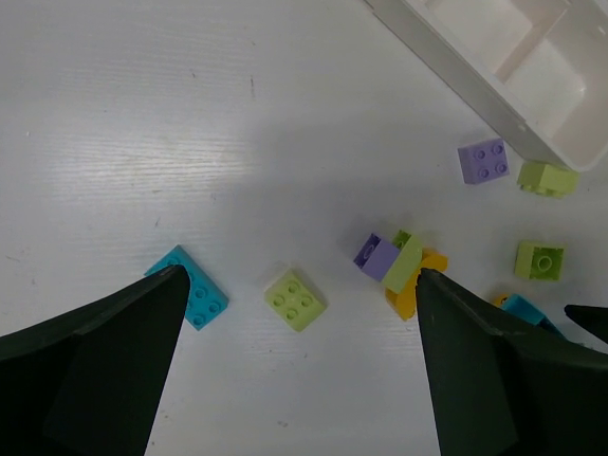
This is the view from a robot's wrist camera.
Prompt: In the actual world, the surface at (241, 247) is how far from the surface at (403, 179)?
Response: It's about 0.15m.

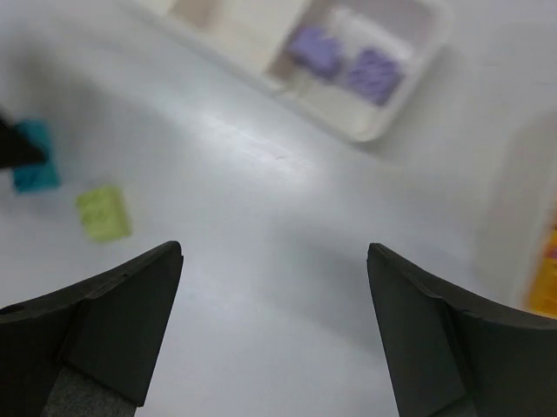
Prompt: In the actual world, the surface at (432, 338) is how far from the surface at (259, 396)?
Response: It's about 0.27m.

